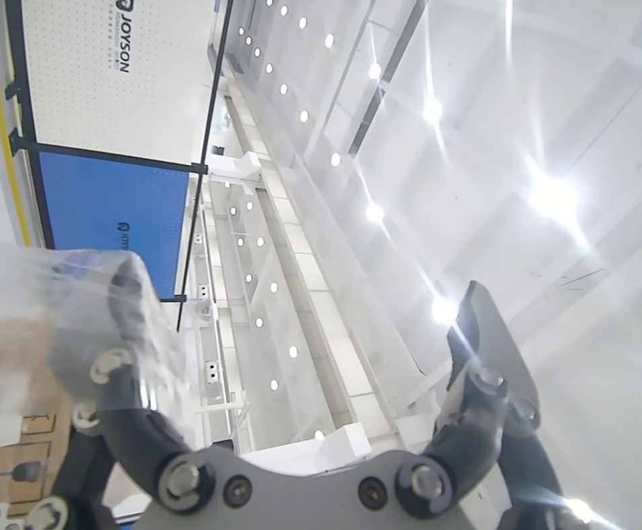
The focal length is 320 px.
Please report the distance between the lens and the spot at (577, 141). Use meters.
Depth: 4.014 m.
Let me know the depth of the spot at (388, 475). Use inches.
Depth: 2.4 in.
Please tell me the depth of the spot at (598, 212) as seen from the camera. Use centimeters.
Roughly 387.4 cm.
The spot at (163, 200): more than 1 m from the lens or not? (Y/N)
Y
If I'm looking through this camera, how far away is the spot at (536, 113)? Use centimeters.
Around 434.2 cm.
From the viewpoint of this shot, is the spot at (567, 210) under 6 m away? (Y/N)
Y
